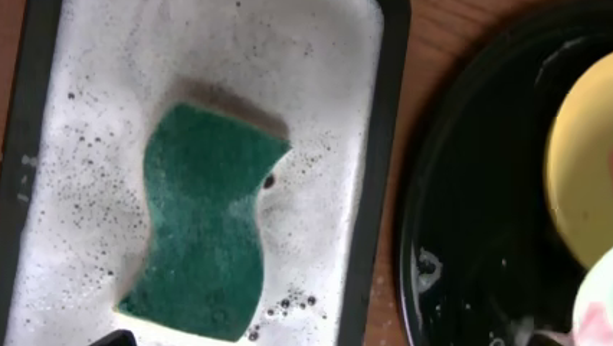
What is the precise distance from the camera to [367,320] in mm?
292

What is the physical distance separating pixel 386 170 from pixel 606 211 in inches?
7.00

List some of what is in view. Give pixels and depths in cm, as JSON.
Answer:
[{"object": "grey tray", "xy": [341, 62], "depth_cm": 28.3}, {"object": "green sponge", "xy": [205, 221], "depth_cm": 24.9}]

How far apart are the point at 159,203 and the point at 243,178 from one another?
0.151 ft

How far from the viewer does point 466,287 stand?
0.996 feet

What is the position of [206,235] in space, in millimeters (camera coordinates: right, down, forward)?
(-52, 33, 249)

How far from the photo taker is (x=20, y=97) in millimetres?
245

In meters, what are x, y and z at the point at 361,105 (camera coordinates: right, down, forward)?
(0.034, -0.040, 0.286)

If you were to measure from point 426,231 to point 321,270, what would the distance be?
0.075 metres

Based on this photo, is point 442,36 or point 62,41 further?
point 442,36

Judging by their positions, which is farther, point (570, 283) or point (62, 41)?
point (570, 283)

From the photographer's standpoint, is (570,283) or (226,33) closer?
(226,33)

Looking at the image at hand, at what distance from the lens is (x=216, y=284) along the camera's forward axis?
0.813 feet

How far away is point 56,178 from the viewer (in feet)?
0.813

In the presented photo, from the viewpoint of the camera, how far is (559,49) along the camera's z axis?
322 millimetres

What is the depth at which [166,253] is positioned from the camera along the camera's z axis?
0.797 feet

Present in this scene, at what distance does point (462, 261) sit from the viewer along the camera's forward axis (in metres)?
0.303

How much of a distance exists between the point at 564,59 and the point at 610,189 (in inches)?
3.95
